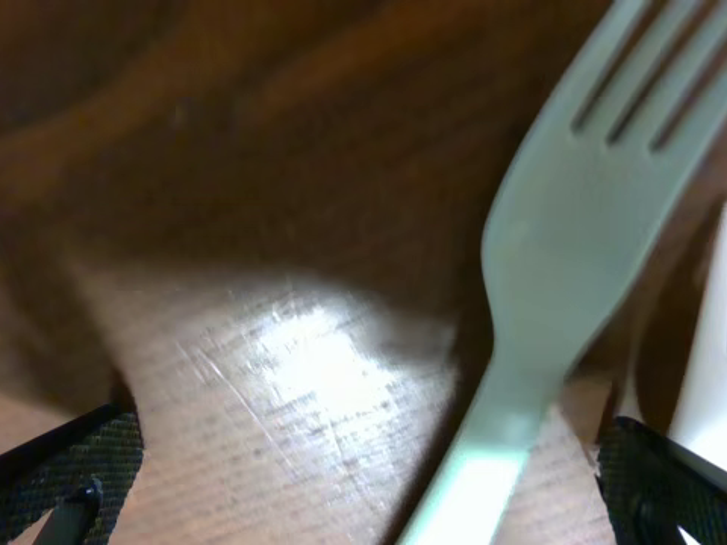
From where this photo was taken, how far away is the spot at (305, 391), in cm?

9.4cm.

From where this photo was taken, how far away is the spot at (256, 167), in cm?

7.7cm.

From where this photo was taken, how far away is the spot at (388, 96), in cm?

7.2cm.

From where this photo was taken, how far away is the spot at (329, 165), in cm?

7.7cm.

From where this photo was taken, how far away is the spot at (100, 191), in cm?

7.8cm.

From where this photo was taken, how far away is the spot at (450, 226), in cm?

8.0cm.

